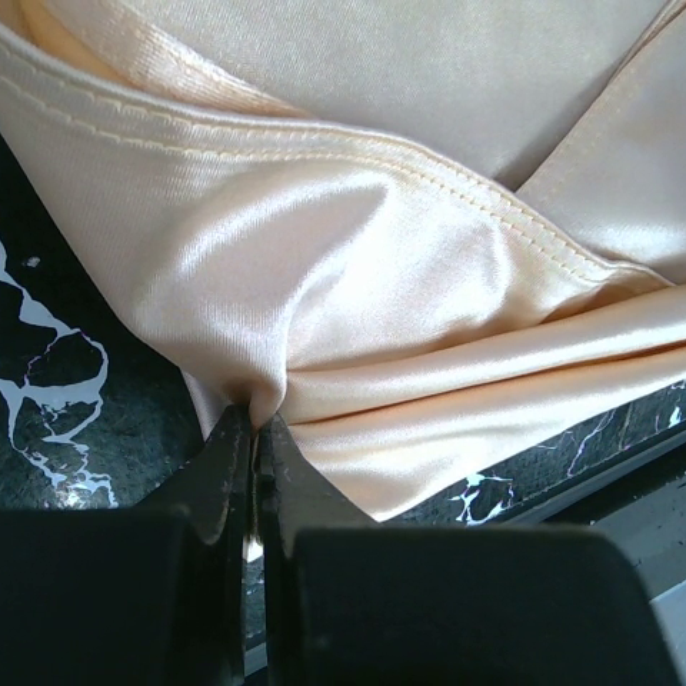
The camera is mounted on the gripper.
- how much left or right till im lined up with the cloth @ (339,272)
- right by 0.7 in
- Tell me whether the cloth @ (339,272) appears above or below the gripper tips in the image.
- above
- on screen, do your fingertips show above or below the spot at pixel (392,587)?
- above
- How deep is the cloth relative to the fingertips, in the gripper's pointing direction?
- 0.7 in
